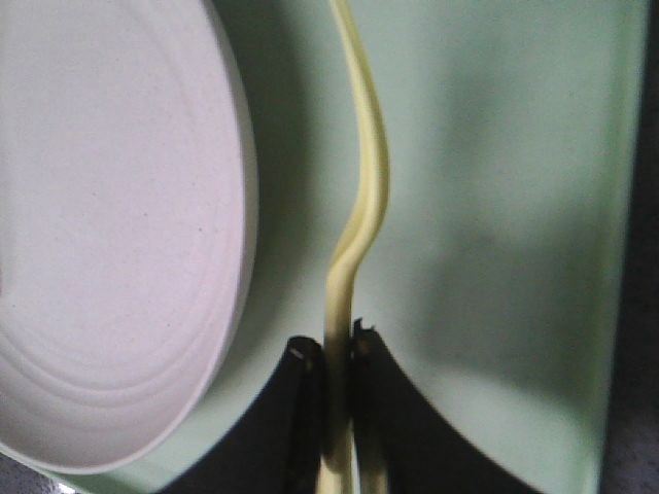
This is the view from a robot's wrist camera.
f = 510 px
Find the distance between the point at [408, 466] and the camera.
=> 2.6 in
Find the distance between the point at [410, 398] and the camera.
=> 3.4 in
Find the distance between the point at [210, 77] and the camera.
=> 6.4 in
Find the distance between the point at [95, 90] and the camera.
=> 7.6 in
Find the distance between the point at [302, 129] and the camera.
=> 6.3 in
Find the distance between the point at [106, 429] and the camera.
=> 8.0 in
